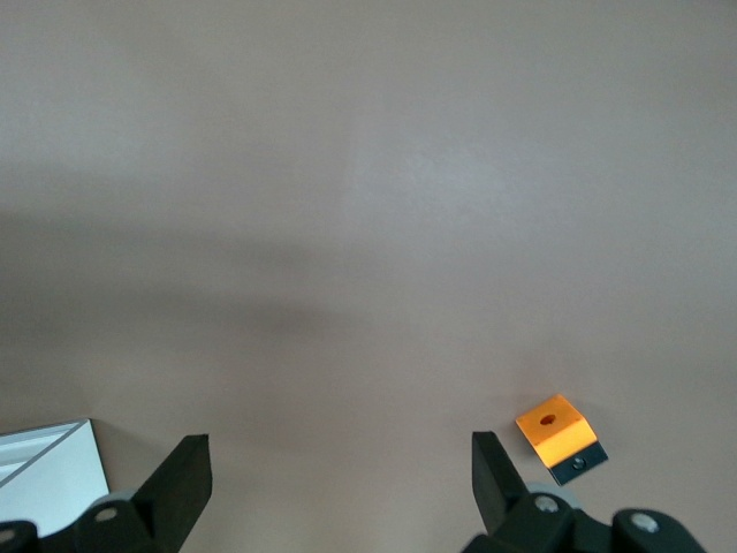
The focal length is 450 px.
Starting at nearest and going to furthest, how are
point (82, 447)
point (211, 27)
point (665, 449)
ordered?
1. point (211, 27)
2. point (82, 447)
3. point (665, 449)

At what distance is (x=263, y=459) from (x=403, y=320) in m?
0.28

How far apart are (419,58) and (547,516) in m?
0.54

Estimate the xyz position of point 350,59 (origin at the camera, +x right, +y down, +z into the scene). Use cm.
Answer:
(-2.5, -26.5, 53.6)

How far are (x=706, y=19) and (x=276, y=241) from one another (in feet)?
1.92

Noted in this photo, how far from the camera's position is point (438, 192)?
0.56m

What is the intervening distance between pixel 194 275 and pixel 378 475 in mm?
373

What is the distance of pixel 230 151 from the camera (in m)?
0.55

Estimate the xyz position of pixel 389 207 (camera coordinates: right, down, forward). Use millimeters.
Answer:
(23, -89, 565)

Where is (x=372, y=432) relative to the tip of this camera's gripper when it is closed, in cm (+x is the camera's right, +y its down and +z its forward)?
(1.2, 15.3, 45.1)

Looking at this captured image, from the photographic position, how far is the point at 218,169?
21.96 inches

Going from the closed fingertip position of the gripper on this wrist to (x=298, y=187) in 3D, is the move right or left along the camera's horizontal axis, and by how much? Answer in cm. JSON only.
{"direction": "left", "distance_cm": 8.1}

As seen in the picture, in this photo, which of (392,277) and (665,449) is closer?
(392,277)

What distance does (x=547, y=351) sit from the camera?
59.6 centimetres

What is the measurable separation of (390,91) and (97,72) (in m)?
0.36

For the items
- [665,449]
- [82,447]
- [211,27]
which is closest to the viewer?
[211,27]

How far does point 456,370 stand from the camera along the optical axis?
60.0 cm

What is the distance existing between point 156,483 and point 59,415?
2.082ft

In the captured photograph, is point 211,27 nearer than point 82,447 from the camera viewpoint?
Yes

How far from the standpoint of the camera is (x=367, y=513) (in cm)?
63.6

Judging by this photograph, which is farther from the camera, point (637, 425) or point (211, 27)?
point (637, 425)

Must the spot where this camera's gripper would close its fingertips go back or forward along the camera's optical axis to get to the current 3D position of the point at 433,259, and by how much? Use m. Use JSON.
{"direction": "forward", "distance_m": 0.412}

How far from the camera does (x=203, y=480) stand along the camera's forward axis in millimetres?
149

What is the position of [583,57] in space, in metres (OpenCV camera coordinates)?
(0.257, -0.268, 0.535)

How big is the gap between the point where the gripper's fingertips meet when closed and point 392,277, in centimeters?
42.2

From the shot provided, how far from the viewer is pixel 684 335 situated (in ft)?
1.94

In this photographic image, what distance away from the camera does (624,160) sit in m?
0.56
